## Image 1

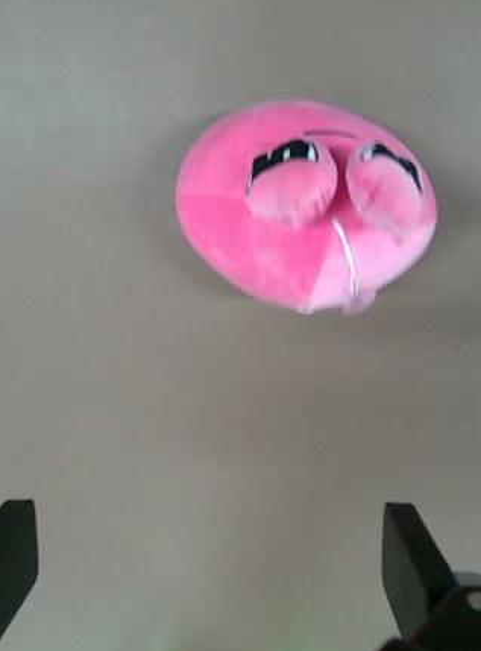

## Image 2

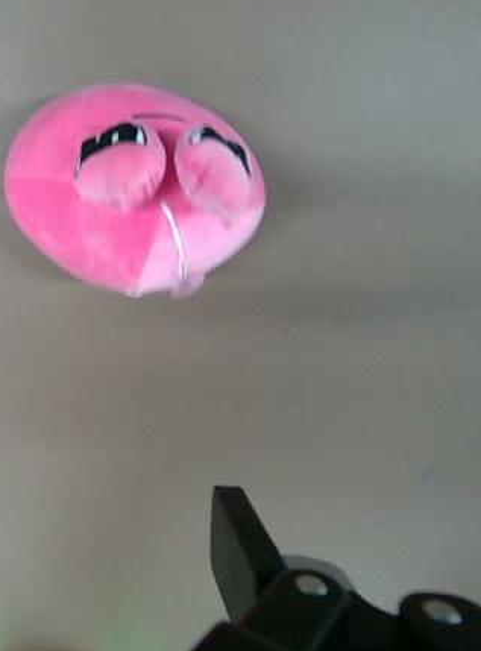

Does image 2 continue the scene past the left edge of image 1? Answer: no
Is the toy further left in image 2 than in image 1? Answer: yes
